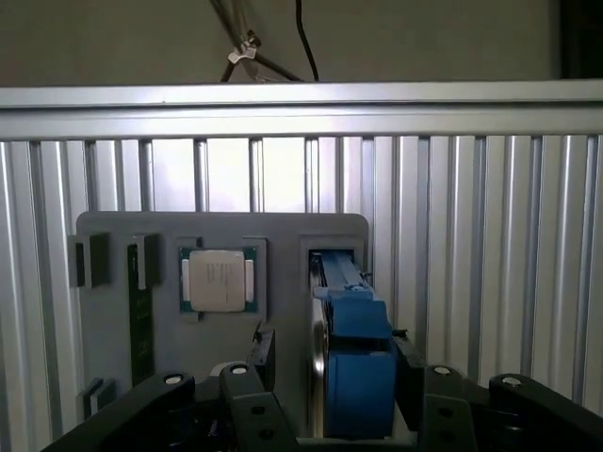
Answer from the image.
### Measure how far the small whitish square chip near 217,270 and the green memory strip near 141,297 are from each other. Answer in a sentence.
The vector from the small whitish square chip near 217,270 to the green memory strip near 141,297 has a length of 5.4 centimetres.

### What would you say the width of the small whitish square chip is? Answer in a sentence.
Width-wise, the small whitish square chip comes in at 3.7 centimetres.

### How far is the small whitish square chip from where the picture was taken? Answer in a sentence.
From the lens, the small whitish square chip is about 24.7 centimetres away.

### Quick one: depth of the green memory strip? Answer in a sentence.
The camera is separated from the green memory strip by 24.9 centimetres.

